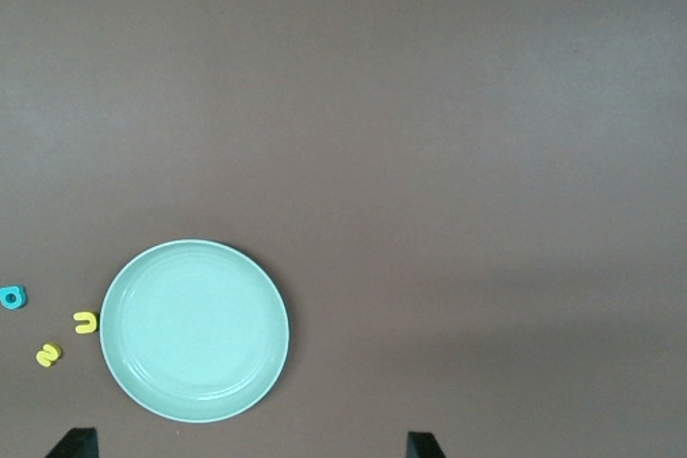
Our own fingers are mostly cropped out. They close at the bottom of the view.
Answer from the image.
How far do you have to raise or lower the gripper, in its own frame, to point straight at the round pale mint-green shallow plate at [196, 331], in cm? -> down: 7.1
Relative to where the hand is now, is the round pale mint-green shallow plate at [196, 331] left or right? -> left
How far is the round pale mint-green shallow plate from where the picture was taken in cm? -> 56.6
